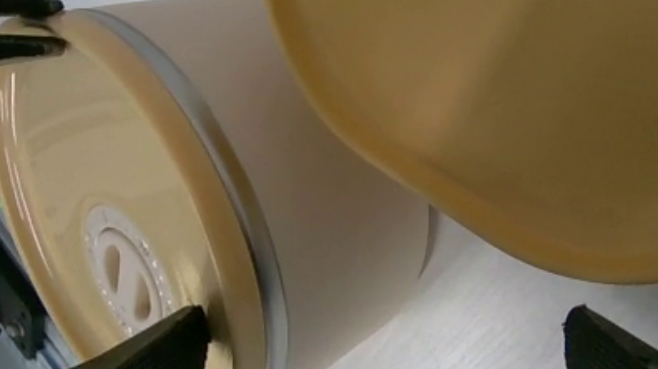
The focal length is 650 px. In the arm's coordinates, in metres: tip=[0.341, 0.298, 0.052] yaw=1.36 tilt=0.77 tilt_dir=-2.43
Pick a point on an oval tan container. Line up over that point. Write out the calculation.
Oval tan container: pixel (166, 170)
Spot straight below the gripper: (476, 252)
Offset right in the image ≈ -0.032 m
Offset up in the image ≈ 0.036 m
Image right, in the arm's axes = (cos(yaw), sin(yaw)) = (cos(1.36), sin(1.36)) = (0.209, 0.978)
Image up, in the arm's axes = (-sin(yaw), cos(yaw)) = (-0.978, 0.209)
Move = offset right × image right + offset up × image up = -0.032 × (0.209, 0.978) + 0.036 × (-0.978, 0.209) = (-0.042, -0.024) m
Goal = tip + move = (0.341, 0.298) + (-0.042, -0.024) = (0.299, 0.274) m
Length of the move = √((-0.042)² + (-0.024)²) = 0.048 m
Lined up before the move (within 0.02 m)? 0.048 ≥ 0.02, so no
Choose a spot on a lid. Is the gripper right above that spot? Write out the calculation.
Lid: pixel (628, 42)
Spot straight below the gripper: (476, 252)
Offset right in the image ≈ 0.049 m
Offset up in the image ≈ 0.067 m
Image right, in the arm's axes = (cos(yaw), sin(yaw)) = (cos(1.36), sin(1.36)) = (0.209, 0.978)
Image up, in the arm's axes = (-sin(yaw), cos(yaw)) = (-0.978, 0.209)
Move = offset right × image right + offset up × image up = 0.049 × (0.209, 0.978) + 0.067 × (-0.978, 0.209) = (-0.055, 0.062) m
Goal = tip + move = (0.341, 0.298) + (-0.055, 0.062) = (0.286, 0.360) m
Length of the move = √((-0.055)² + 0.062²) = 0.083 m
Lined up (within 0.02 m)? 0.083 ≥ 0.02, so no
